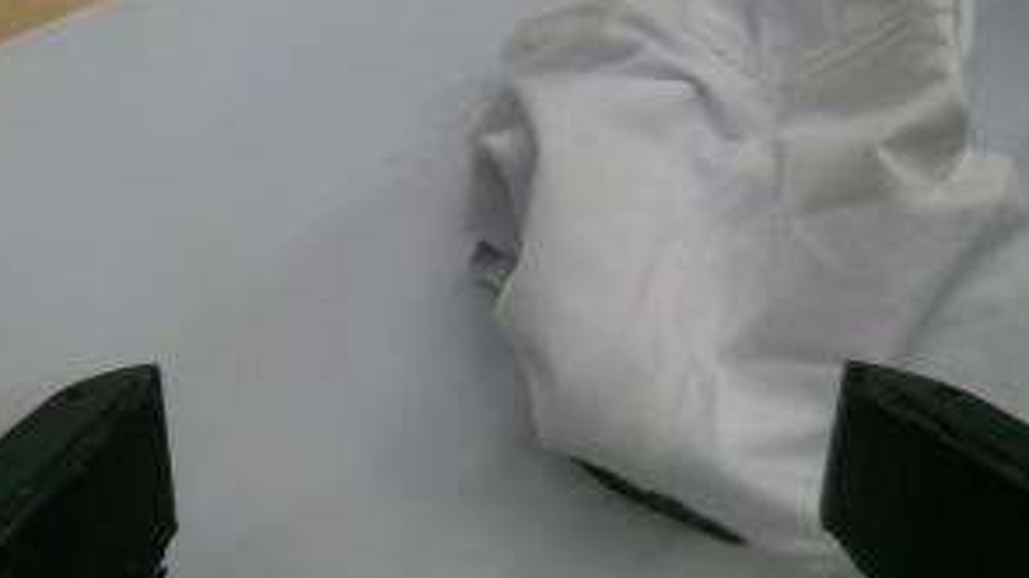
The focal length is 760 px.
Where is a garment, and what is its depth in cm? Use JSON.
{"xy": [757, 250], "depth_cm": 17.3}
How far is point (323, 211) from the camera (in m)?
0.282
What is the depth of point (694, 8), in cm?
19.7
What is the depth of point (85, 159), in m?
0.299
